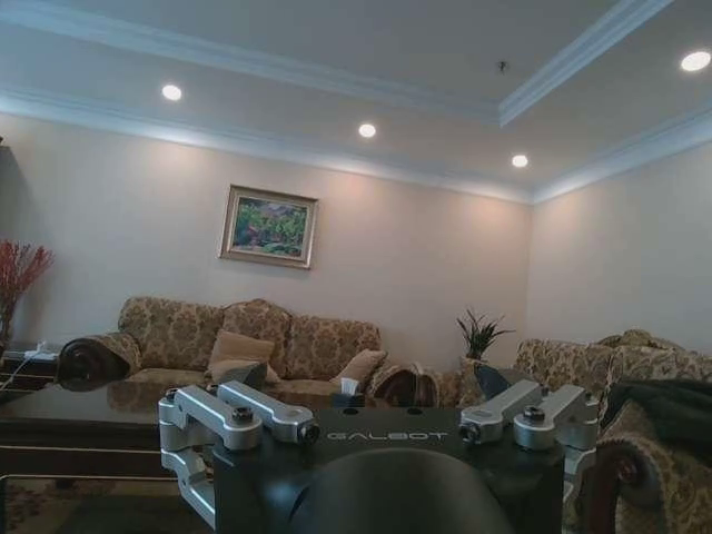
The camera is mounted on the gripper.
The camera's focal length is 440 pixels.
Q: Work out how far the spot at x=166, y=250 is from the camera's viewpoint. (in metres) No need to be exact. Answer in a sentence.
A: The camera is separated from the spot at x=166, y=250 by 3.77m.
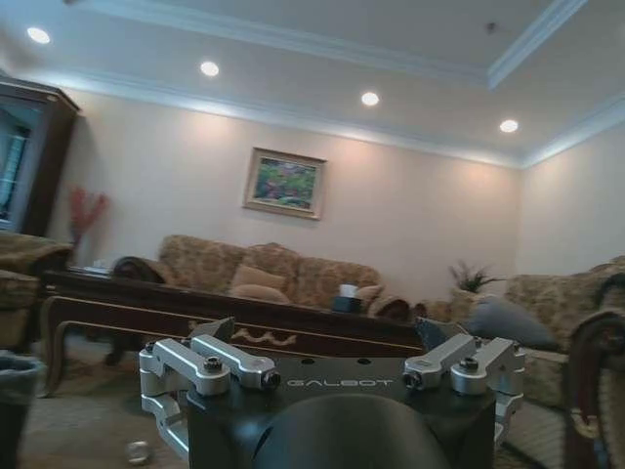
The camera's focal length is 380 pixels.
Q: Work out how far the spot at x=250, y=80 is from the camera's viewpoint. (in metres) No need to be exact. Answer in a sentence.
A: The camera is separated from the spot at x=250, y=80 by 3.80m.
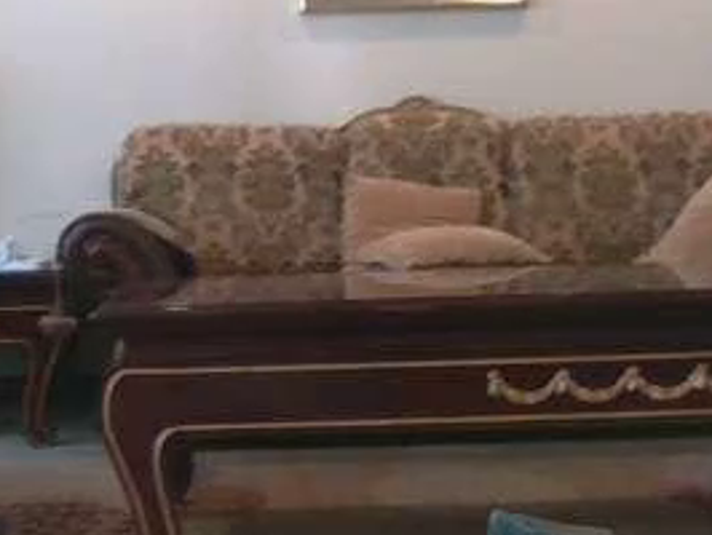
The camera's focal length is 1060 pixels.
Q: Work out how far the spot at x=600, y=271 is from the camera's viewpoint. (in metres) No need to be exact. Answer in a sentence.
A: The camera is separated from the spot at x=600, y=271 by 2.31m.
